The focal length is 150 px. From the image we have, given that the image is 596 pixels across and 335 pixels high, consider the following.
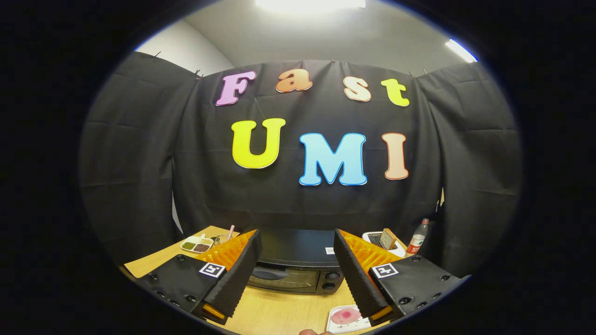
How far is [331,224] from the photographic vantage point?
0.693 meters

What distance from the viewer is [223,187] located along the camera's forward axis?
0.716 m

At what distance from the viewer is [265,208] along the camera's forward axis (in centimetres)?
70.6

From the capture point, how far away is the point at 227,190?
71.5 cm

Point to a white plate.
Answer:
(345, 318)

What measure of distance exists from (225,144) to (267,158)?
0.854ft

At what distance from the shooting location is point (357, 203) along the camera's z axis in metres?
0.691

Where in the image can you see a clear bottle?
(418, 237)

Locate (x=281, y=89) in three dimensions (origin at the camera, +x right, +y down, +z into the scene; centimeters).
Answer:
(-11.6, -52.5, 72.9)

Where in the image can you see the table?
[274, 314]

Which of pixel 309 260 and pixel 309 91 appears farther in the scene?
pixel 309 91

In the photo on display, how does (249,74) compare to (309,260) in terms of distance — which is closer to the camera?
(309,260)

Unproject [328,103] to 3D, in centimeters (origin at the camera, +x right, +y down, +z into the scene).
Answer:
(13.8, -40.4, 71.2)

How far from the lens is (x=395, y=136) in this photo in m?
0.688

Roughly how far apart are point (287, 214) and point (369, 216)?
420mm

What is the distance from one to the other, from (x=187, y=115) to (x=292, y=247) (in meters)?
1.096

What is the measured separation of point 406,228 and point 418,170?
0.403 metres

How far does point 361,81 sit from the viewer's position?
0.708 meters

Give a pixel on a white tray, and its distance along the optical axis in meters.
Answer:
[372, 238], 0.432 meters

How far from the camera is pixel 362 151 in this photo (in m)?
0.696

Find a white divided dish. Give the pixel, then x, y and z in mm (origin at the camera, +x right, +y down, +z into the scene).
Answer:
(197, 244), at (-495, 400, 483)
